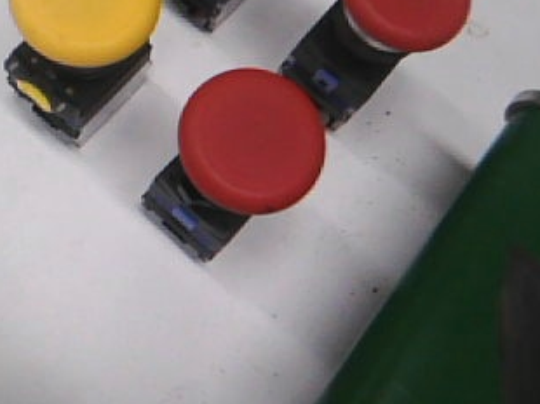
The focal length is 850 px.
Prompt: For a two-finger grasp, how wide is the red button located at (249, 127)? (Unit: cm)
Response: About 3.7 cm

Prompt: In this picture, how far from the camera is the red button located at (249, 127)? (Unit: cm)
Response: About 21.3 cm

